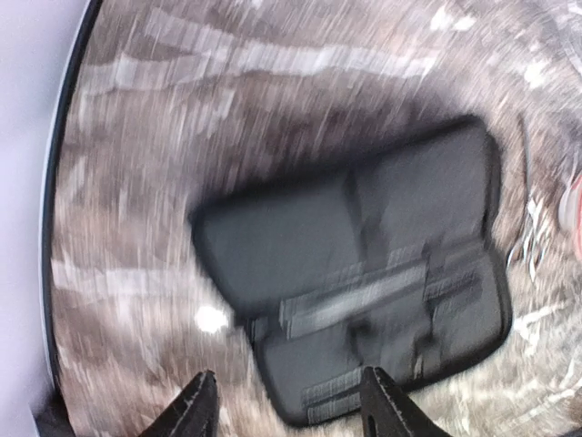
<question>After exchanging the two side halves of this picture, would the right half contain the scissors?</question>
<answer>No</answer>
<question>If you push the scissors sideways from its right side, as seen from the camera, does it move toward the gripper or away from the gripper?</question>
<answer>Toward the gripper</answer>
